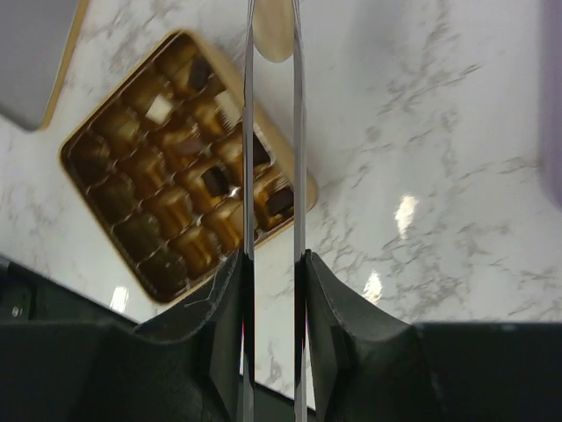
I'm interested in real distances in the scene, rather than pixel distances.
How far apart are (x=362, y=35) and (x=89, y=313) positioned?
42.3 cm

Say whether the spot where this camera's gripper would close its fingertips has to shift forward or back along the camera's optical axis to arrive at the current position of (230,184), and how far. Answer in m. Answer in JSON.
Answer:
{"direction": "forward", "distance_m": 0.160}

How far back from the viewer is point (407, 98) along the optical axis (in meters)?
0.28

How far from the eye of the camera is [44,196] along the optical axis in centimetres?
40.3

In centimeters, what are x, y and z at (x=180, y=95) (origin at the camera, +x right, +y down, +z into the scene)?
(-8.6, -10.1, 29.7)

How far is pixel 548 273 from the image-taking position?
27.7cm

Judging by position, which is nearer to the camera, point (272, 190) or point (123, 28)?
point (272, 190)

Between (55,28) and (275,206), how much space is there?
0.30 meters

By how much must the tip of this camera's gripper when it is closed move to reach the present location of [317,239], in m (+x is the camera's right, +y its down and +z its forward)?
(0.038, 0.005, 0.175)

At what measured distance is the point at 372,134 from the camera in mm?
295

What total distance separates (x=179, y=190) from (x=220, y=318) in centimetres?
24.9

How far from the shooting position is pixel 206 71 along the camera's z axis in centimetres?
29.4

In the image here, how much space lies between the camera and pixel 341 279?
0.32m

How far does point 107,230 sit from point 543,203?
375 mm

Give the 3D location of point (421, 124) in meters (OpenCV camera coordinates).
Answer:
(0.118, -0.072, 0.283)

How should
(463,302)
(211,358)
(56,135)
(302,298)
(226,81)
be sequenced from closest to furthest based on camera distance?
1. (211,358)
2. (302,298)
3. (226,81)
4. (463,302)
5. (56,135)

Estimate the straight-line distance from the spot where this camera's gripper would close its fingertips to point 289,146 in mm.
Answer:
180

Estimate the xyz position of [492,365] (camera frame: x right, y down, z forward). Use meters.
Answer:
(0.020, 0.014, 0.032)

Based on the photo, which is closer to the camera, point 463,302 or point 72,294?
point 463,302

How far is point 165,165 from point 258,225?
3.90 inches

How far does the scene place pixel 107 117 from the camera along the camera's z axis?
1.013ft

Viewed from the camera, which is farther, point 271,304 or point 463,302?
point 271,304

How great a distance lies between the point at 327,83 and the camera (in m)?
0.30

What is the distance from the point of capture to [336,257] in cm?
32.2

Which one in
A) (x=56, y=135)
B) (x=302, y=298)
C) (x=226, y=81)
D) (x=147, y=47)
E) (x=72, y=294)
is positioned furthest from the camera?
(x=72, y=294)

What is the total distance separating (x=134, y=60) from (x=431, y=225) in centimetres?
32.5

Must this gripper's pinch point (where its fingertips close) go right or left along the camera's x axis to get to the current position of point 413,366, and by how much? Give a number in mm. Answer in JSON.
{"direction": "right", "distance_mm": 17}
